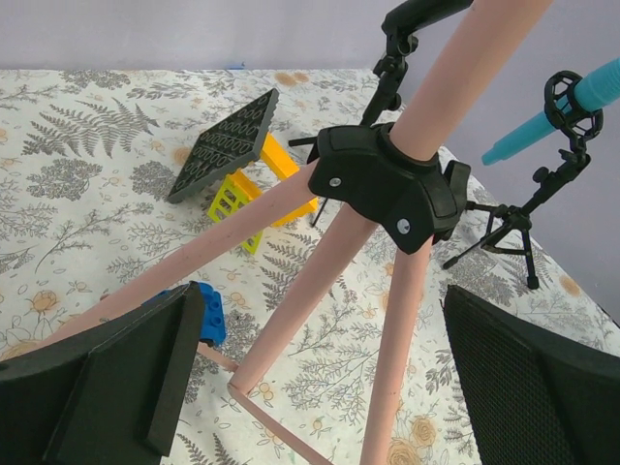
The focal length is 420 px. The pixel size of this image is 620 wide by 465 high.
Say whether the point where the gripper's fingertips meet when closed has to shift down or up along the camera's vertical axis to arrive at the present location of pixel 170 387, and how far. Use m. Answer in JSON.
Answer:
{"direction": "down", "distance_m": 0.024}

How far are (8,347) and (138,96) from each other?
1.178 ft

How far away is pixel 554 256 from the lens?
0.77 m

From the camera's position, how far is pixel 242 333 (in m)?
0.40

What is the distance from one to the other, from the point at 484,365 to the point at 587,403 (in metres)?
0.04

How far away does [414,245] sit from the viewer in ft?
0.52

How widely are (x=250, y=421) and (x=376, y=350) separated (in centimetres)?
15.8

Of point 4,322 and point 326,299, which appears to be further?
point 326,299

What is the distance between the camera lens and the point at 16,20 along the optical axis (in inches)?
18.79

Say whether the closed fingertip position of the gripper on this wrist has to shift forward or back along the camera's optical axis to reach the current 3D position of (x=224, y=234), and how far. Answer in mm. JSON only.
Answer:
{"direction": "forward", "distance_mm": 35}

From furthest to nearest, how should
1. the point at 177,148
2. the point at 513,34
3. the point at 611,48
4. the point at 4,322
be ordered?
the point at 611,48
the point at 177,148
the point at 4,322
the point at 513,34

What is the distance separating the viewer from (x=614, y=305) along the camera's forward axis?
714 millimetres

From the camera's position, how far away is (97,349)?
86 mm

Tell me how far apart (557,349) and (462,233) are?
1.947 feet

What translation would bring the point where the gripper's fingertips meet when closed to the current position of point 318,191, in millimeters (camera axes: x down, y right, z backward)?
(-36, -1, -15)

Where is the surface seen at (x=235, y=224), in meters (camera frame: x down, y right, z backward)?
(-0.003, -0.032, -0.181)

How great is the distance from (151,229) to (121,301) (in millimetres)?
246

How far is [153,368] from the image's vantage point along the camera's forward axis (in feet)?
0.36

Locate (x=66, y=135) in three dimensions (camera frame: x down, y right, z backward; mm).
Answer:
(-109, -273, -476)

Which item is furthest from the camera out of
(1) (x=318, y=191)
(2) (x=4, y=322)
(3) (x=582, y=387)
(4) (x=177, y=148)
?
(4) (x=177, y=148)

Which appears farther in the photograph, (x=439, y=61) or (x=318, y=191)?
(x=318, y=191)

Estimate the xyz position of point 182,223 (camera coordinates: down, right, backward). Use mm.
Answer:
(-10, -138, -460)

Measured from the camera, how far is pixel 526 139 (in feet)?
1.89

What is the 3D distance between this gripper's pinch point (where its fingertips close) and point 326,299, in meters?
0.32

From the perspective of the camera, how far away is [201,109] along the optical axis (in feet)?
1.95

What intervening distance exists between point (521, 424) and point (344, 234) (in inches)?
4.34

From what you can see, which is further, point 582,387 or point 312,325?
point 312,325
